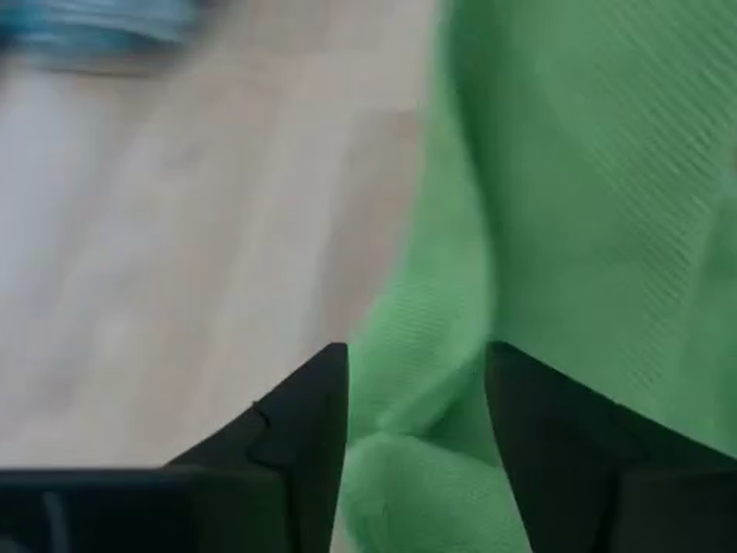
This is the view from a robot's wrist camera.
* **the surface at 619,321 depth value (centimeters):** 14.5
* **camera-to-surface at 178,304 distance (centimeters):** 25.0
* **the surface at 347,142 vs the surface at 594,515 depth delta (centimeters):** 21.3
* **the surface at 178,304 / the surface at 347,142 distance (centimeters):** 12.5
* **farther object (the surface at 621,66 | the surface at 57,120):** surface at 57,120
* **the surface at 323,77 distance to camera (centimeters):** 30.7
